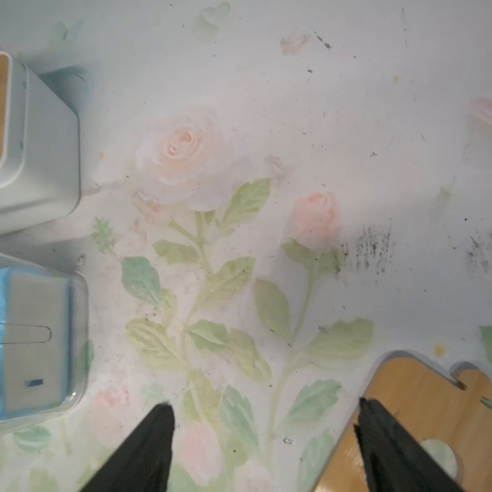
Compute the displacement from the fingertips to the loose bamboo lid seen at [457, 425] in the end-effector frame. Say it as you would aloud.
Right by thirteen centimetres, down by nine centimetres, forward by six centimetres
